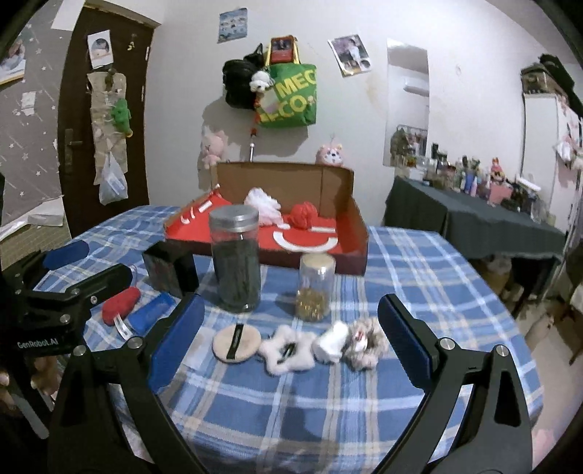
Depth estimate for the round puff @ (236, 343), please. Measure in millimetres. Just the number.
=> 208
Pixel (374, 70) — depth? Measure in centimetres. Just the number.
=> 104.5
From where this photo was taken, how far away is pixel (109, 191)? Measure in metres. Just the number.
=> 1.043
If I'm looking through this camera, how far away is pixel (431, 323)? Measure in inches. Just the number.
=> 9.3
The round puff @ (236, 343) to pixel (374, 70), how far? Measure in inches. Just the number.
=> 59.4
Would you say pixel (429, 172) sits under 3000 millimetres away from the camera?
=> Yes.
